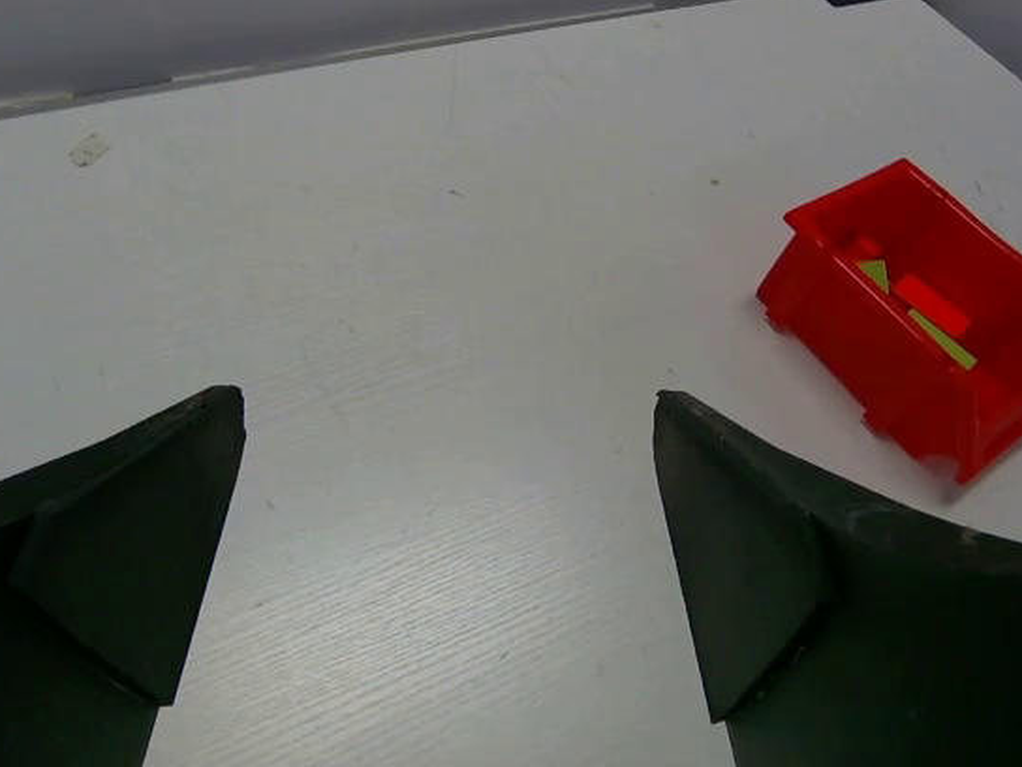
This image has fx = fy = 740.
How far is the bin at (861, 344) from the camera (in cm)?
46.6
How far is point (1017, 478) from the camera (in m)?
0.45
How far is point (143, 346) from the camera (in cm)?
44.2
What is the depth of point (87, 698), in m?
0.09
